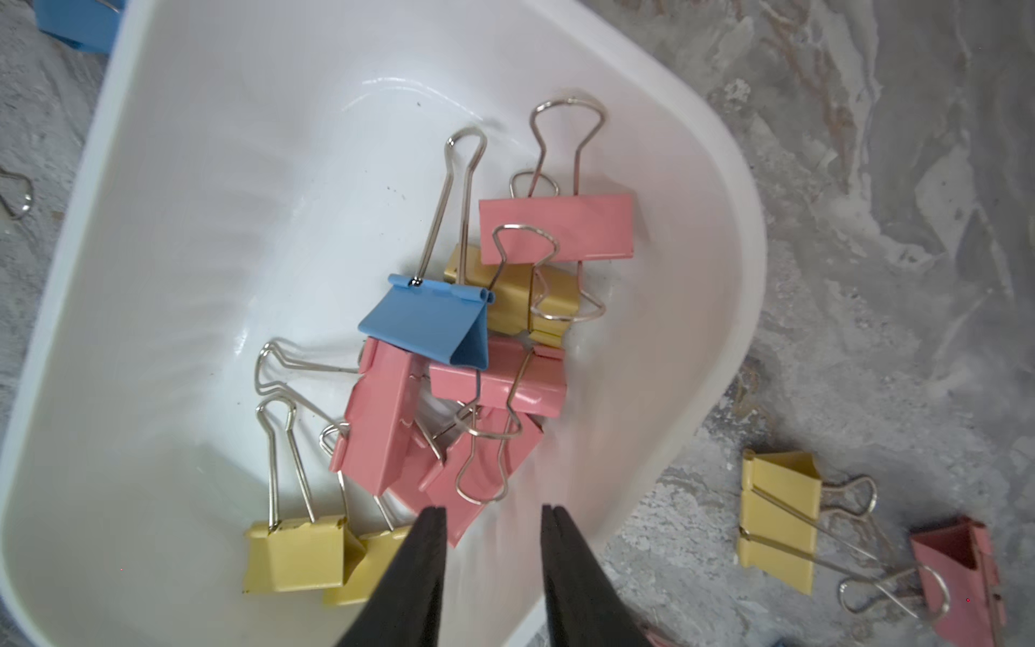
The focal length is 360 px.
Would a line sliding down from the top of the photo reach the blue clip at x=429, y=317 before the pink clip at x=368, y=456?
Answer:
Yes.
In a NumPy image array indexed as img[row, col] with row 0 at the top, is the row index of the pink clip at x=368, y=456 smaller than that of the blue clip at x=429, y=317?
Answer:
No.
